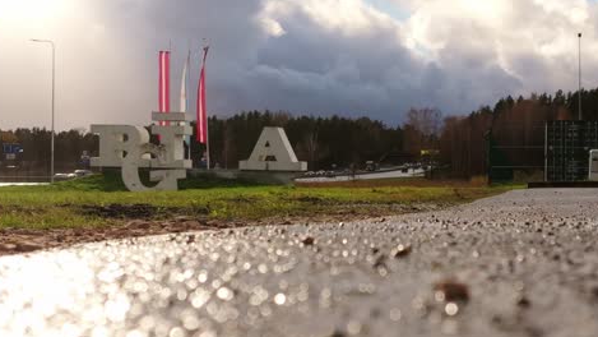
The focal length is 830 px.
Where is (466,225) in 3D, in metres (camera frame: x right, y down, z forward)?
(1.23, 0.42, 6.06)

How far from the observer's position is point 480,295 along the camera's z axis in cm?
229

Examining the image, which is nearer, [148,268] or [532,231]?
[148,268]

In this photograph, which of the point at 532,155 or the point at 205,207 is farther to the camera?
the point at 532,155

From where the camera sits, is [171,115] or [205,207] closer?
[205,207]

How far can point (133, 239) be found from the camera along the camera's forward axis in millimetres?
6443

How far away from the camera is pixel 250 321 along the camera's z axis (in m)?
2.18

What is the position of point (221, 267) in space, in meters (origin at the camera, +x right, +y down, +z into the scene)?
(-0.32, 0.41, 3.50)

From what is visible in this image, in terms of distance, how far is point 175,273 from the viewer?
3359 mm

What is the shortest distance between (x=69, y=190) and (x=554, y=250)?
23.3 metres

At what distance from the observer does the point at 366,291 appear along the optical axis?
257cm

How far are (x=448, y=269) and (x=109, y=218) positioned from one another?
8780 millimetres

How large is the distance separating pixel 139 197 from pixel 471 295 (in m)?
16.1

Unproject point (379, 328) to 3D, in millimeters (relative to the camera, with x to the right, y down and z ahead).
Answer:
(189, 377, 1939)

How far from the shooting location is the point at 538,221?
6441 millimetres

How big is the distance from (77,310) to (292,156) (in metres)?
29.6

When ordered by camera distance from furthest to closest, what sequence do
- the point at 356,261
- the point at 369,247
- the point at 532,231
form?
1. the point at 532,231
2. the point at 369,247
3. the point at 356,261

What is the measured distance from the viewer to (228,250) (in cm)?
427

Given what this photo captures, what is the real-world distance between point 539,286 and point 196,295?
3.58 ft

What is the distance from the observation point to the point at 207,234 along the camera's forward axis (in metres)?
6.29

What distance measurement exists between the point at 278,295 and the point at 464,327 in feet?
2.81

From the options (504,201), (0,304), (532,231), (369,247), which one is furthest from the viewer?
(504,201)

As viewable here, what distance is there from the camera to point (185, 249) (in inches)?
181
